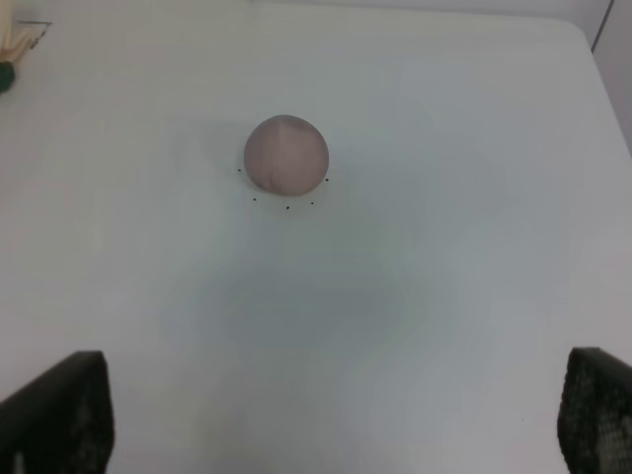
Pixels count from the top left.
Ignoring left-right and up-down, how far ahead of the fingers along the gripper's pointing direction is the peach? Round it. 35 centimetres
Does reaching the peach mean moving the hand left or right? left
